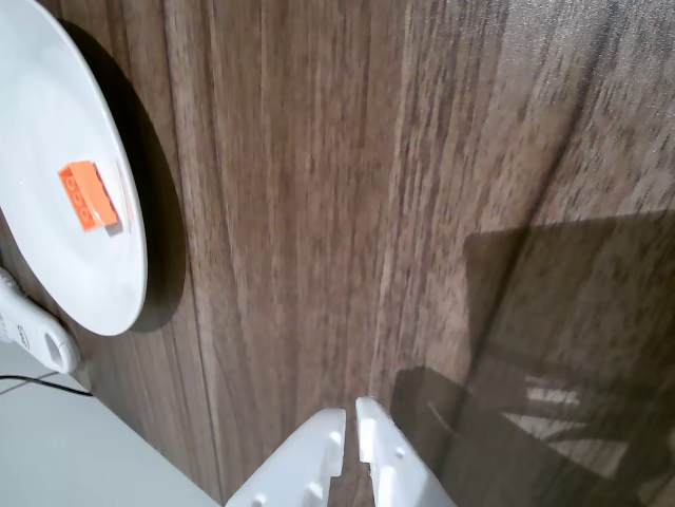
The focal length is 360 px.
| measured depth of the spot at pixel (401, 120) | 0.11 meters. |
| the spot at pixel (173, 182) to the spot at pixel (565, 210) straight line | 0.16 meters. |
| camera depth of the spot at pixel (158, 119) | 0.17 meters. |
